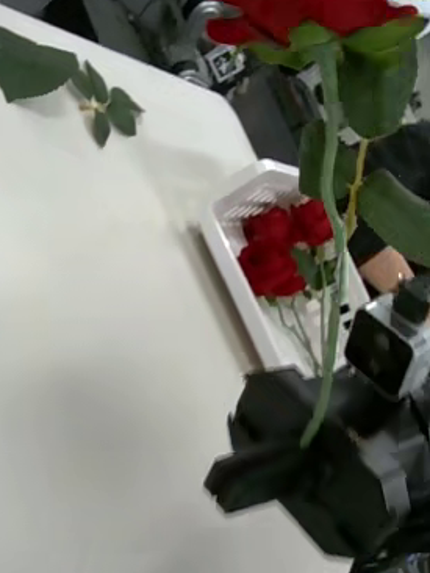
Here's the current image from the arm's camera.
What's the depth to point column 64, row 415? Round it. approximately 44 cm
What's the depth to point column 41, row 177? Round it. approximately 55 cm
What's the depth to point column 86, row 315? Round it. approximately 52 cm
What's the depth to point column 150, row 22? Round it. approximately 245 cm
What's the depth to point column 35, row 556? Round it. approximately 36 cm
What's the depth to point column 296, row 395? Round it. approximately 34 cm
